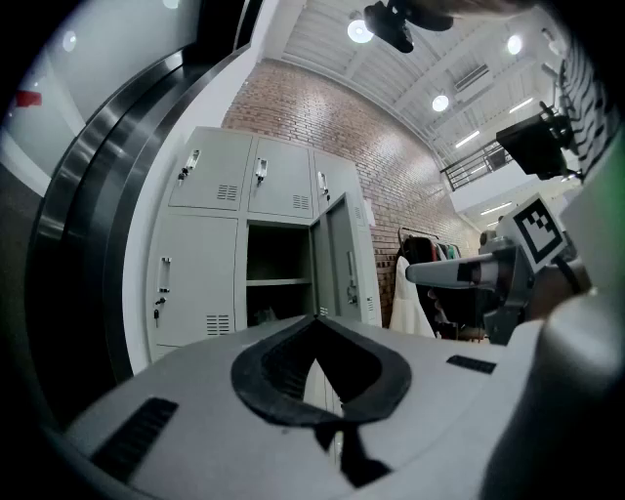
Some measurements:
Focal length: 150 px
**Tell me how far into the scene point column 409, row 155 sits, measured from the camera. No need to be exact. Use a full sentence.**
In camera coordinates, point column 409, row 155 has a depth of 2.8 m.

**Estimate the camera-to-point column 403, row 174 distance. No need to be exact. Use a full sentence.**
The distance between the lens and point column 403, row 174 is 2.2 m.

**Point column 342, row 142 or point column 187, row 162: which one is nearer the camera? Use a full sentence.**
Between point column 342, row 142 and point column 187, row 162, the one more in the foreground is point column 187, row 162.

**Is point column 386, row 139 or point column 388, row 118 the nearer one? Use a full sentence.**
Comparing how far point column 386, row 139 and point column 388, row 118 are from the camera, the nearer is point column 386, row 139.

